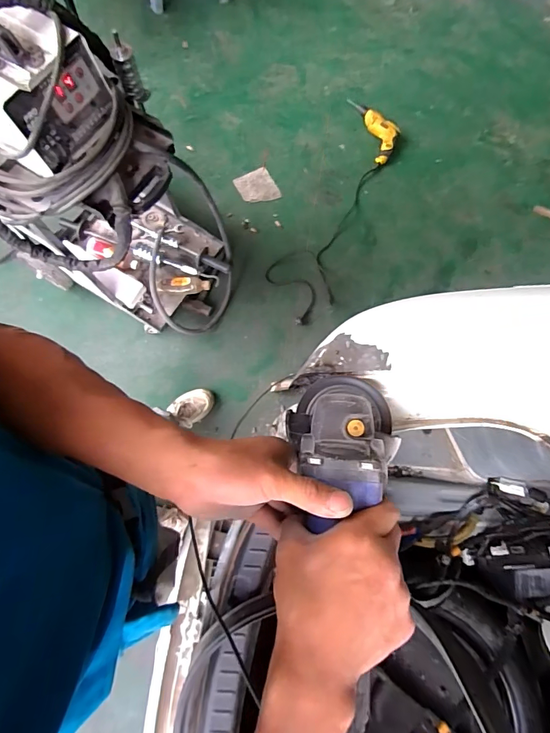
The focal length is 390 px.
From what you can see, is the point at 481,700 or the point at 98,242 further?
the point at 98,242

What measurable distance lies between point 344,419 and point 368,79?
204.8 cm

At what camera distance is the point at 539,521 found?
2.674 feet

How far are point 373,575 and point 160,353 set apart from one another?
128.4cm

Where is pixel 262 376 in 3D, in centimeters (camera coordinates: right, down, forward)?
(-4.6, 3.1, 142.4)

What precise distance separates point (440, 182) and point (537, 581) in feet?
4.855

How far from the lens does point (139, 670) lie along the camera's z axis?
1117mm

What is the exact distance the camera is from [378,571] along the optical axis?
277 mm

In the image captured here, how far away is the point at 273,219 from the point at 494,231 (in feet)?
2.982

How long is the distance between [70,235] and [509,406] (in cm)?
151.8

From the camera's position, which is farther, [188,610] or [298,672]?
[188,610]

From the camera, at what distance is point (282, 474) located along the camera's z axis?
0.296m

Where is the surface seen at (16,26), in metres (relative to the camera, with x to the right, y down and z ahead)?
(-0.500, -0.656, 0.711)

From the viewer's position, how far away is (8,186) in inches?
32.08

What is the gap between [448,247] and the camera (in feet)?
5.310

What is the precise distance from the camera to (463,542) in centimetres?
88.3

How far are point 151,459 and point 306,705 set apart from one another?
7.19 inches

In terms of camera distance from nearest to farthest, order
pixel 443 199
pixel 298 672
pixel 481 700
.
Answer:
pixel 298 672
pixel 481 700
pixel 443 199

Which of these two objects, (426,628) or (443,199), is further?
(443,199)

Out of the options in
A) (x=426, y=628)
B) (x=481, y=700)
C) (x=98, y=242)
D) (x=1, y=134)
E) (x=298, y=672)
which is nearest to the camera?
(x=298, y=672)

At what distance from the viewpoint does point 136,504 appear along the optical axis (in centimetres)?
45.9

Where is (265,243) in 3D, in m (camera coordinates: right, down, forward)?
(-0.041, -0.507, 1.586)

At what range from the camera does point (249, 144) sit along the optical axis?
1.688 m
